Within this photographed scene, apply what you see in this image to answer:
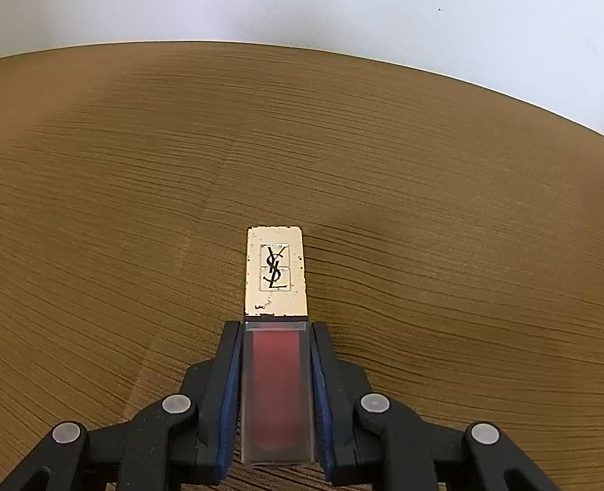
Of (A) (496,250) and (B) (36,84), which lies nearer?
(A) (496,250)

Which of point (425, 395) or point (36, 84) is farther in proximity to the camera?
point (36, 84)

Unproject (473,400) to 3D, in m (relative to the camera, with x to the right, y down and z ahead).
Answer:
(0.077, 0.068, 0.140)

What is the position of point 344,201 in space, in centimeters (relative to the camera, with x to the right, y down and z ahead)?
(2.4, -2.4, 20.1)

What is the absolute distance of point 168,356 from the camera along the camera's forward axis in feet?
0.474

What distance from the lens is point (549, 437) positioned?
0.127 metres

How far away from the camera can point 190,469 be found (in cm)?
6.4

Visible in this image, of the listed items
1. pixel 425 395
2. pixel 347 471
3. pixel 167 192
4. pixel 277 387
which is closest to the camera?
pixel 347 471

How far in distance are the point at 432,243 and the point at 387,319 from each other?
0.052 metres

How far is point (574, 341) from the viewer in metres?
0.154

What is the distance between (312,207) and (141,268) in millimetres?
95

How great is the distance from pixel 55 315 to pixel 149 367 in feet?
0.195

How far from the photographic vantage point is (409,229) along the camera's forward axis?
19.2 centimetres

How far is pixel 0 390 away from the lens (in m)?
0.121

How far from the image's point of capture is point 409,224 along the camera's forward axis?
7.65 inches

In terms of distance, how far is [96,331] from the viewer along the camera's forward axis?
0.482 feet

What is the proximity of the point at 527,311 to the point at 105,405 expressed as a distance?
0.207 metres
